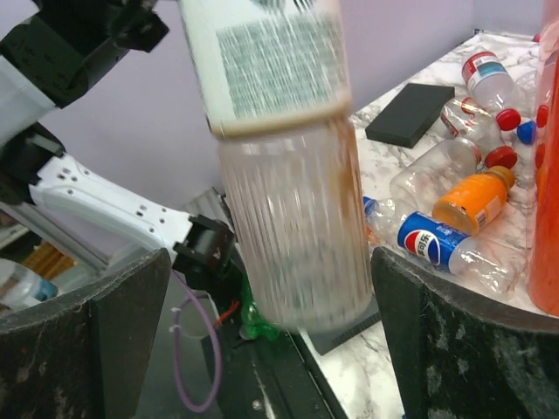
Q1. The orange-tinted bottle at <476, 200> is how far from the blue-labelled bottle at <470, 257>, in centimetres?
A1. 8.4 centimetres

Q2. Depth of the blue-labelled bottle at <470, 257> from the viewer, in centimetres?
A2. 39.0 centimetres

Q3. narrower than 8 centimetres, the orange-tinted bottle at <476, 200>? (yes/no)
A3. yes

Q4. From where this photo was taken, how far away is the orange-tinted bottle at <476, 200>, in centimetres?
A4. 43.1 centimetres

